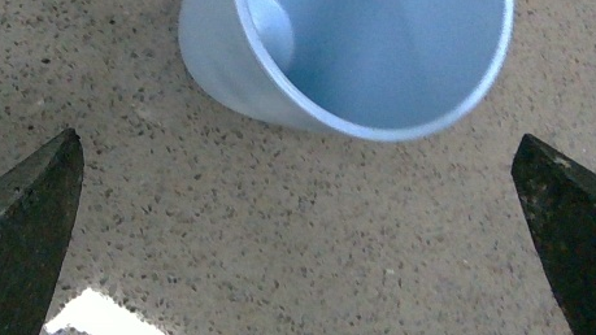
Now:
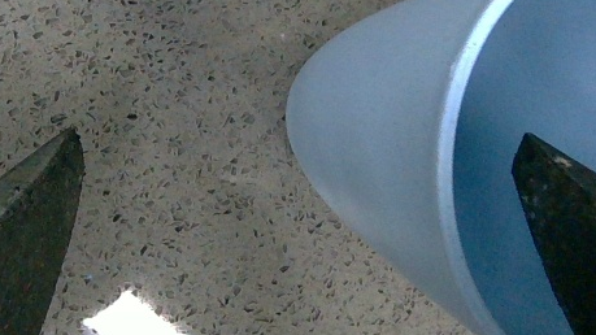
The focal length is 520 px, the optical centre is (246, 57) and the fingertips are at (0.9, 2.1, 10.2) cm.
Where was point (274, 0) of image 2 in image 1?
out of view
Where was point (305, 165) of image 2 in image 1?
[204, 85]
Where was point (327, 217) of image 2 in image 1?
[230, 129]
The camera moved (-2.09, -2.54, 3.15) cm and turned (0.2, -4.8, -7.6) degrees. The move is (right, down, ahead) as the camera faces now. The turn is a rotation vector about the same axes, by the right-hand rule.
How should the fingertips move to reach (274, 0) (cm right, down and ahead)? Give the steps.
In image 1: out of view, so can't triangulate
Estimated depth ≈ 18.1 cm
Right of the camera = (x − centre x) × depth / focal length = (274 − 246) × 18.1 / 520 = 1.0 cm
Down from the camera = (y − centre y) × depth / focal length = (0 − 57) × 18.1 / 520 = -2.0 cm
Offset = (right, down, depth) − fingertips = (1.0, -2.0, 18.1) − (0.9, 2.1, 10.2) = (0.1, -4.1, 7.9) cm
Is that point where the fingertips would close? no
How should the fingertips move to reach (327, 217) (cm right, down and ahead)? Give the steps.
In image 1: (230, 129)
Lens distortion: small
Without the rotation = (230, 129) rotated by (-0.2, 4.8, 7.6) degrees = (264, 131)
Shift in y = 131 − 217 = -86 px
Pixels from centre = 131 − 57 = 74 px
Depth = (focal length × move down − pixels from centre × move ahead) / shift = (520 × (-2.54) − 74 × 3.15) / (-86) = (-1320.8 − 233.1) / (-86) = -1553.9 / (-86) = 18.1 cm
Right of the camera = (x − centre x) × depth / focal length = (327 − 246) × 18.1 / 520 = 2.8 cm
Down from the camera = (y − centre y) × depth / focal length = (217 − 57) × 18.1 / 520 = 5.6 cm
Offset = (right, down, depth) − fingertips = (2.8, 5.6, 18.1) − (0.9, 2.1, 10.2) = (1.9, 3.5, 7.9) cm
Is that point where the fingertips would close? no
